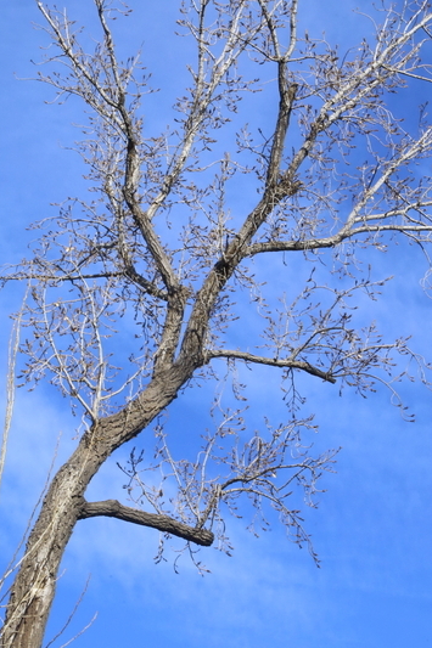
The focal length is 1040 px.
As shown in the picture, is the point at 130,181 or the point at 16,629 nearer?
the point at 16,629

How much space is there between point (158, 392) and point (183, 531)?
93 centimetres

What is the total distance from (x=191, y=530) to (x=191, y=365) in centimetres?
112

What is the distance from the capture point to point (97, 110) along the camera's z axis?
798cm

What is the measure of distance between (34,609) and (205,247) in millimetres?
3178

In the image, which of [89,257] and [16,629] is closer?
[16,629]

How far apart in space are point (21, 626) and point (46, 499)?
2.69 ft

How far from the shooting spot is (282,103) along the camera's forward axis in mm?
7603

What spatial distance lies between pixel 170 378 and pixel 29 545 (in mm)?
1553

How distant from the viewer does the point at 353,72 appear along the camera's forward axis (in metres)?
7.88

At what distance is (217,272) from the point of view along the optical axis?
7.32m

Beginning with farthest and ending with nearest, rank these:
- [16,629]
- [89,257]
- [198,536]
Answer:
[89,257] → [198,536] → [16,629]

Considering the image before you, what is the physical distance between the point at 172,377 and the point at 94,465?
34.3 inches

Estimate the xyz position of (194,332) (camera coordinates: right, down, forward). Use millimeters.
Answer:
(-150, 58, 7089)

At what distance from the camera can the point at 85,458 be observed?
6.45m

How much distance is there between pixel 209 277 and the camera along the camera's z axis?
24.0ft

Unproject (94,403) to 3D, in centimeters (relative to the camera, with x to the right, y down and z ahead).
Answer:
(-79, 51, 674)

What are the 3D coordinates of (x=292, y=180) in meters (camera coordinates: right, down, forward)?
(0.56, -1.05, 7.60)

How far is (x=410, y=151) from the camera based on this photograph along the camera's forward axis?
801cm

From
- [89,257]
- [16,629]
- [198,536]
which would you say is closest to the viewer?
[16,629]

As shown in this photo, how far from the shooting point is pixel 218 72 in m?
8.19

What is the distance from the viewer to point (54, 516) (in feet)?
20.2
